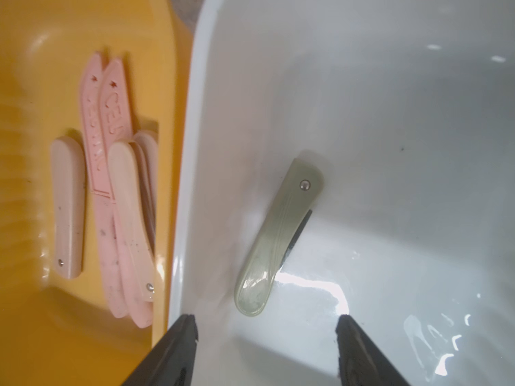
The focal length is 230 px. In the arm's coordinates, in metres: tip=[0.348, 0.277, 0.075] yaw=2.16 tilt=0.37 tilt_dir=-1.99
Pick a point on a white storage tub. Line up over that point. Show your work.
White storage tub: pixel (429, 84)
Spot straight below the gripper: (282, 264)
Gap right in the image ≈ 0.074 m
Gap up in the image ≈ 0.098 m
Image right, in the arm's axes = (cos(yaw), sin(yaw)) = (cos(2.16), sin(2.16)) = (-0.556, 0.831)
Image up, in the arm's axes = (-sin(yaw), cos(yaw)) = (-0.831, -0.556)
Move = gap right · image right + gap up · image up = 0.074 · (-0.556, 0.831) + 0.098 · (-0.831, -0.556) = (-0.123, 0.007) m
Target = tip + move = (0.348, 0.277) + (-0.123, 0.007) = (0.225, 0.284) m
Length of the move = √((-0.123)² + 0.007²) = 0.123 m
Lined up before the move (within 0.02 m)? 0.123 ≥ 0.02, so no
